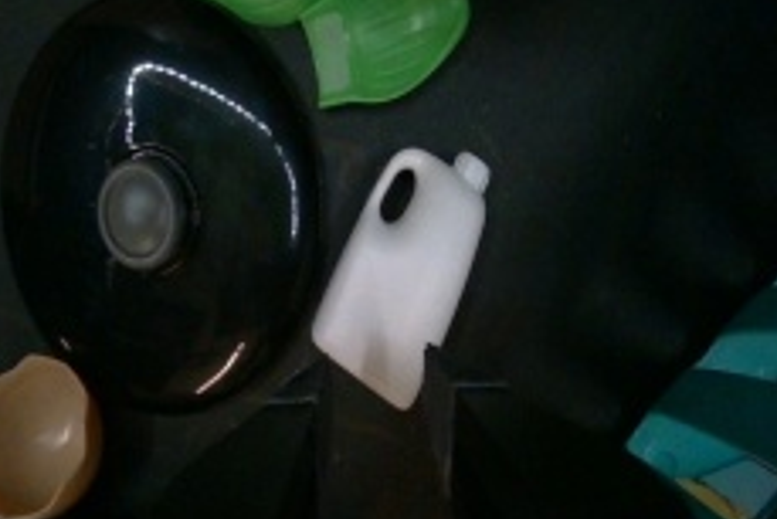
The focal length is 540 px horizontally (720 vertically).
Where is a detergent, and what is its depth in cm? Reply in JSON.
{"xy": [402, 262], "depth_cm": 18.0}
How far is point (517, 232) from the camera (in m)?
0.199
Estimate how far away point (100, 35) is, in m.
0.178
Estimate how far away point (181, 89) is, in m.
0.179
